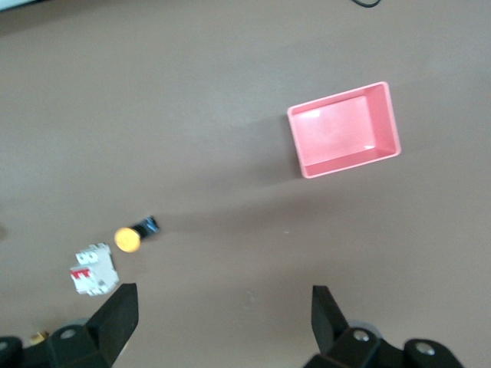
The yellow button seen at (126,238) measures 4 centimetres across.
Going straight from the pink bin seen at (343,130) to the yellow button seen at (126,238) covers 40 centimetres.
